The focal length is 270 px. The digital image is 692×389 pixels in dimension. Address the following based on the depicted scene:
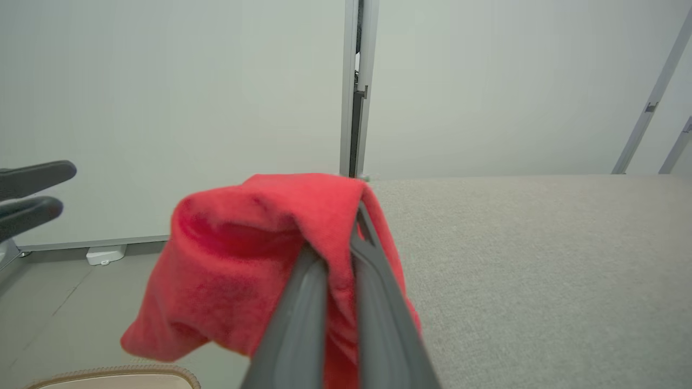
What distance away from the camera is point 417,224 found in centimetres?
38.1

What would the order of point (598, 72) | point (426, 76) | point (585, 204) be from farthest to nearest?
point (598, 72), point (426, 76), point (585, 204)

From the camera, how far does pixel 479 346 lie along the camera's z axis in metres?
0.224

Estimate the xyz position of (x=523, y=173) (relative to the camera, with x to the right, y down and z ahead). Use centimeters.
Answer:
(63.5, -6.9, 92.1)

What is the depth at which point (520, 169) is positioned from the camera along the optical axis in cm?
91.3

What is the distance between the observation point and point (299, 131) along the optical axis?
0.714m

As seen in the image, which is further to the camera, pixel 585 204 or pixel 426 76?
pixel 426 76

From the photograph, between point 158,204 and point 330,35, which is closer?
point 330,35

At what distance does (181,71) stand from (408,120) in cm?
58.3

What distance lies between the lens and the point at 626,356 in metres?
0.208

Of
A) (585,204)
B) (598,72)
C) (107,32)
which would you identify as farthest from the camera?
(598,72)

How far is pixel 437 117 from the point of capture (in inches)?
30.20

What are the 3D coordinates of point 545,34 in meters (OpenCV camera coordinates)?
(0.555, -0.437, 0.695)

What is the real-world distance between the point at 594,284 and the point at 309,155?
2.099 feet

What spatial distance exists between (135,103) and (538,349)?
833 mm

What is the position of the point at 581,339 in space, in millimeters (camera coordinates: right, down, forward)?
(213, 131, 224)

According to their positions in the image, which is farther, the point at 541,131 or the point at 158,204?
the point at 541,131

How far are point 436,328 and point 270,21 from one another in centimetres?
66.0

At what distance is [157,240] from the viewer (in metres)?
0.781

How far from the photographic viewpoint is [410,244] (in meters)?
0.344

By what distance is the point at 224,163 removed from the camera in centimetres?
71.4

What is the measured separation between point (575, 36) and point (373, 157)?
0.668 m

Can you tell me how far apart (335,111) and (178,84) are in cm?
37.8
